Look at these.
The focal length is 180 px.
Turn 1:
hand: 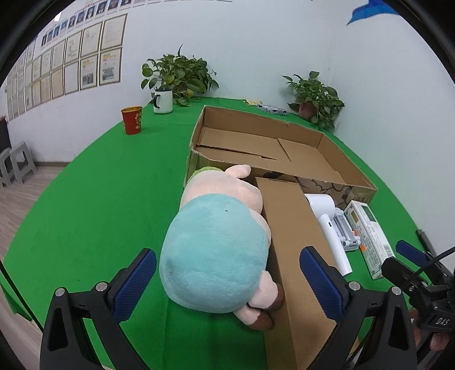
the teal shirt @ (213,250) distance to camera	12.6 cm.
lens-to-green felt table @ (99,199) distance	26.6 cm.
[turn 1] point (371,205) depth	40.4 cm.
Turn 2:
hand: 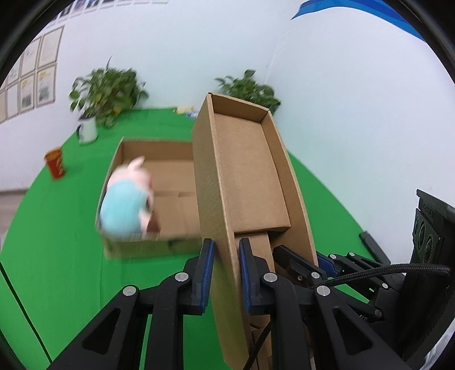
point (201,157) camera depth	16.4 cm.
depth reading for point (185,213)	40.3 cm.
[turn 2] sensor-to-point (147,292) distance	6.8 cm.
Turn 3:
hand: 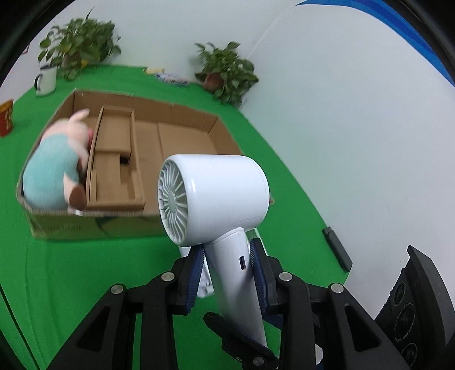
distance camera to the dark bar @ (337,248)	49.0 cm.
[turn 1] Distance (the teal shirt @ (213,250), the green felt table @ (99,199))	27.5 cm.
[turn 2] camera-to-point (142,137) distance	67.1 cm.
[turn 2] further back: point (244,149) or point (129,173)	Point (129,173).
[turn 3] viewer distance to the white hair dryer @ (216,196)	8.7 cm.
